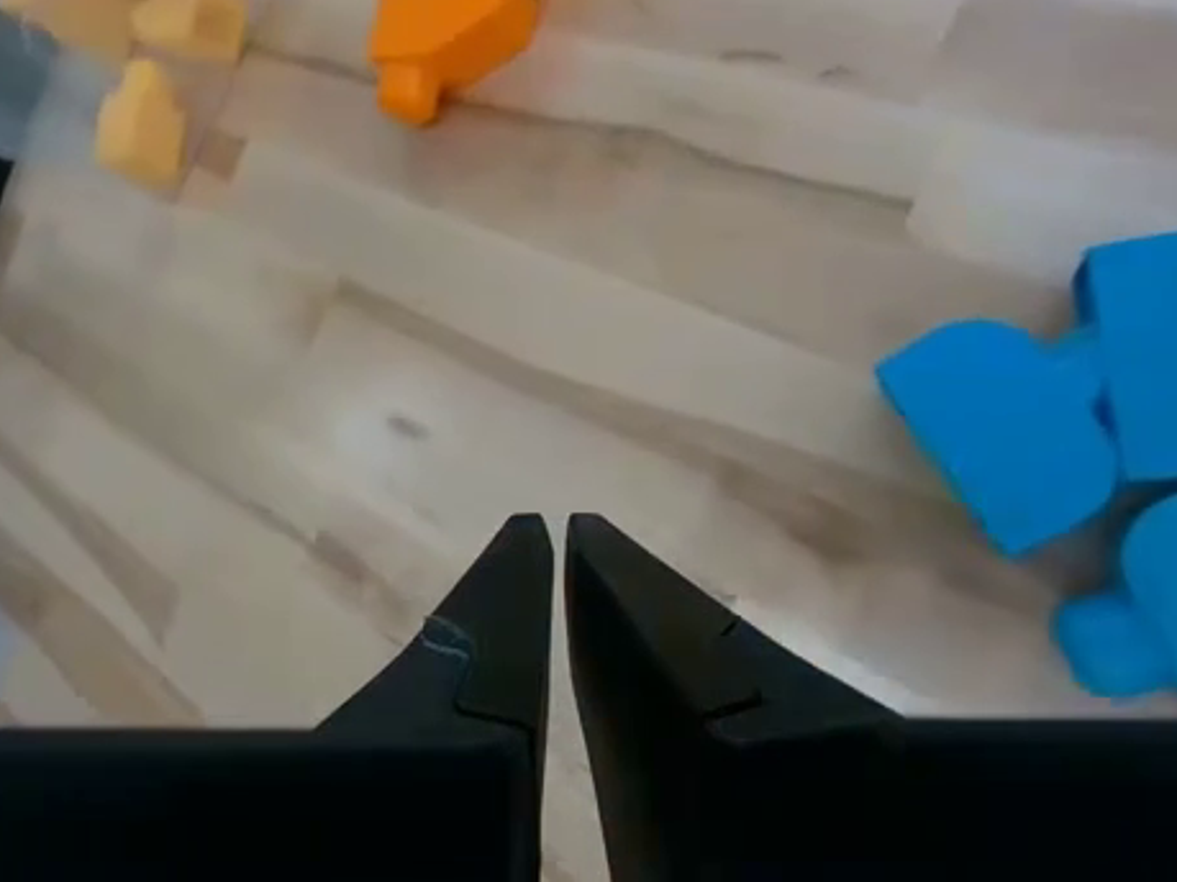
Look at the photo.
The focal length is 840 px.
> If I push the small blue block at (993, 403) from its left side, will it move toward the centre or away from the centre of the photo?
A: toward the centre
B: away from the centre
B
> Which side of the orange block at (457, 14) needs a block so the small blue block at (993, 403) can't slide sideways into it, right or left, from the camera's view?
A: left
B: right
B
